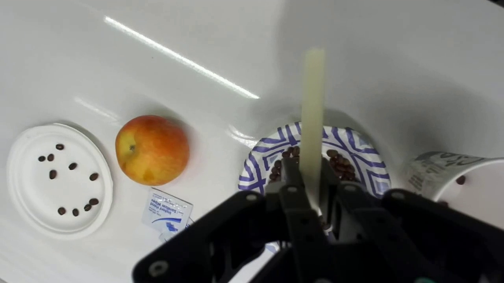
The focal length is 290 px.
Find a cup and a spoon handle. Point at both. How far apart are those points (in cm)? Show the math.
Cup: pixel (427, 175), depth ≈ 23.4 cm
Spoon handle: pixel (313, 106), depth ≈ 15.6 cm
Difference in the image plane ≈ 11.8 cm
Depth difference = 23.4 - 15.6 = 7.8 cm
Distance = √(difference in the image plane² + depth difference²) = √(11.8² + 7.8²) = 14.1 cm
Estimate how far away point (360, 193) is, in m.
0.124
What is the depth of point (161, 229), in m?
0.369
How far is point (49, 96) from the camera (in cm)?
37.4
